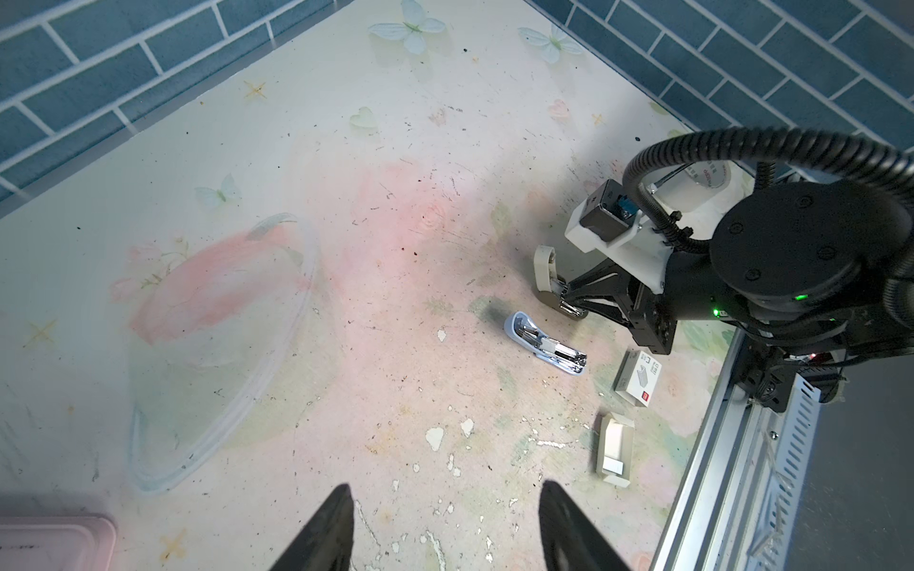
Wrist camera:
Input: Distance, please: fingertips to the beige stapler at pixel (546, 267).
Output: The distance separating the beige stapler at pixel (546, 267) from the fingertips is 282 mm.
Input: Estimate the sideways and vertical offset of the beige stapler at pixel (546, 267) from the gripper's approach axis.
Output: The in-plane displacement from the gripper axis to the beige stapler at pixel (546, 267) amounts to 111 mm to the right and 25 mm down.
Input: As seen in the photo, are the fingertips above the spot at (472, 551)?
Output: Yes.
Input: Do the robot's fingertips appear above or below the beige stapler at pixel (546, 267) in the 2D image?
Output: In the 2D image, the robot's fingertips are below the beige stapler at pixel (546, 267).
